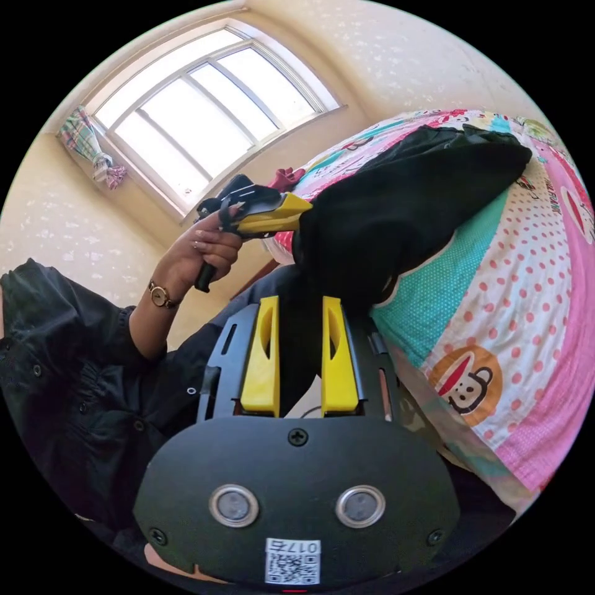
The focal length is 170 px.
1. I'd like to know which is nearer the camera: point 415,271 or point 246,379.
Point 246,379.
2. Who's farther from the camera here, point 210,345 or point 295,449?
Point 210,345.
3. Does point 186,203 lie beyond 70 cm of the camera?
Yes.
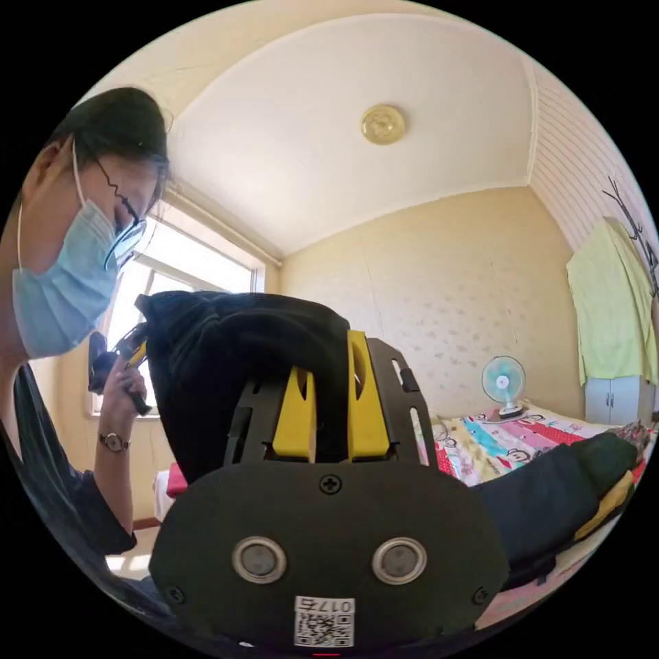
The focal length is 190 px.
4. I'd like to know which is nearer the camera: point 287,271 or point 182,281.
Point 182,281.
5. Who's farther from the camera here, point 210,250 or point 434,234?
Point 210,250.
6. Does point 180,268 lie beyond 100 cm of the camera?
Yes.
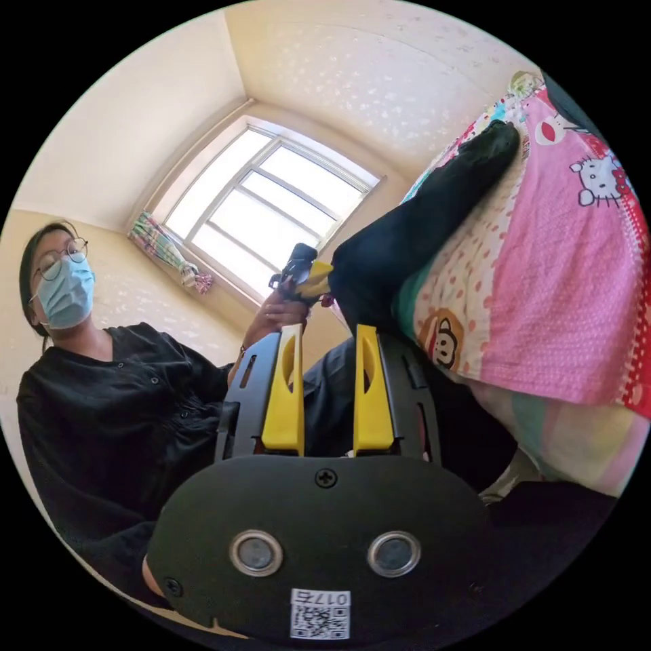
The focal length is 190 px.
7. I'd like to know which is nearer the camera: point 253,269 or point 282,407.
Point 282,407.
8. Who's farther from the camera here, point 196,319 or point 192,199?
Point 192,199.
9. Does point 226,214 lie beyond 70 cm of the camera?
Yes.
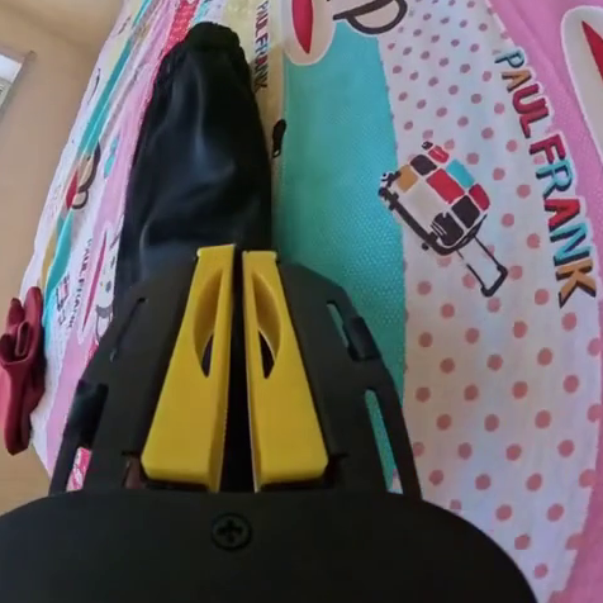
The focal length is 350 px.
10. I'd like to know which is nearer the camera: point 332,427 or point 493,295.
Point 332,427.
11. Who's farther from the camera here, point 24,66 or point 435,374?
Point 24,66.
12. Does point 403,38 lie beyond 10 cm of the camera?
Yes.
